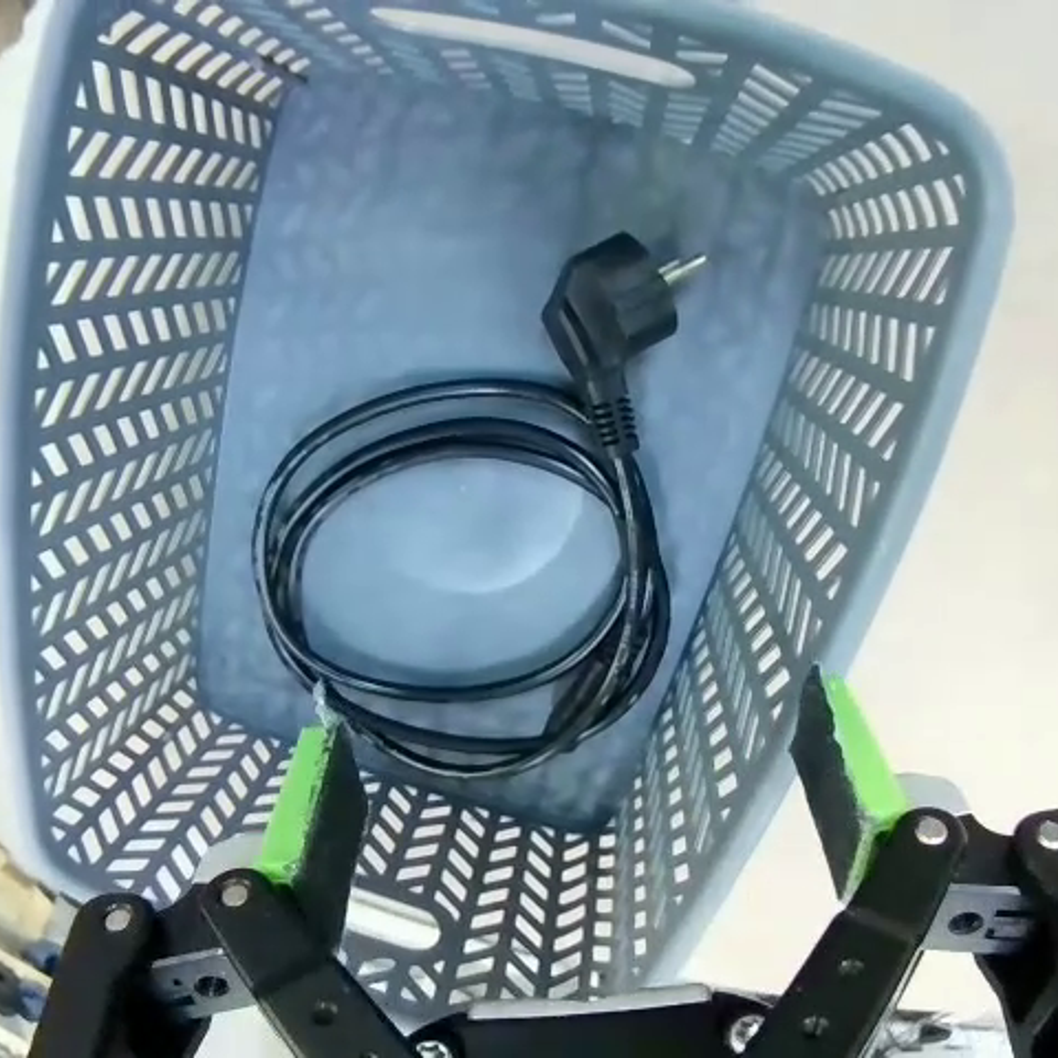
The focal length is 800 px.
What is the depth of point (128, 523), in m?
0.267
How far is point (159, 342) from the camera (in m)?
0.250
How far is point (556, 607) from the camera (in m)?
0.310
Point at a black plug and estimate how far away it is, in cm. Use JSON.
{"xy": [611, 309], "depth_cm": 23.1}
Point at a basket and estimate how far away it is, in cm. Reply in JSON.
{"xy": [155, 296], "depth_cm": 23.7}
